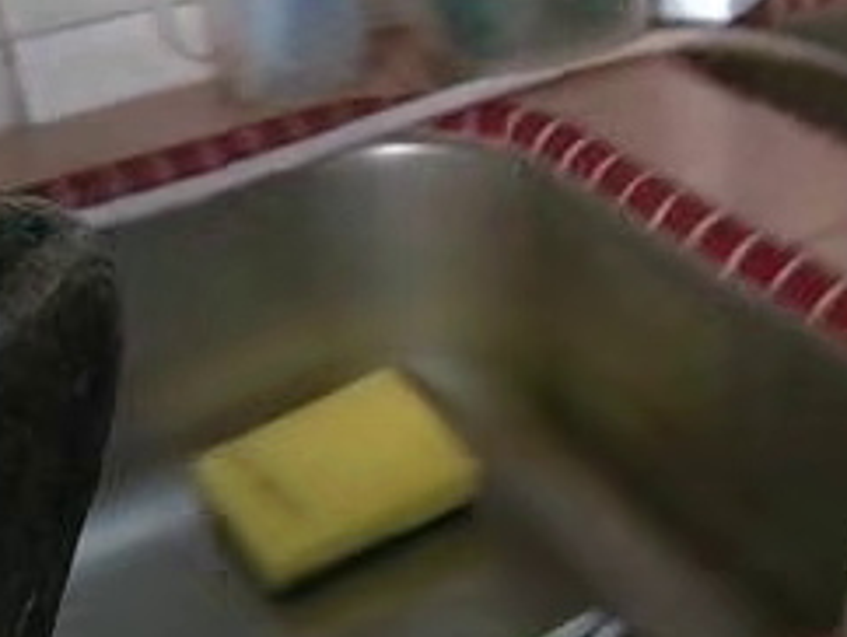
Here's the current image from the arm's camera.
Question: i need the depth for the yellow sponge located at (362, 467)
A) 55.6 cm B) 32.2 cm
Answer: A

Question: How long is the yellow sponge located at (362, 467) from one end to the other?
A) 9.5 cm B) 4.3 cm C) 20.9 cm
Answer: A

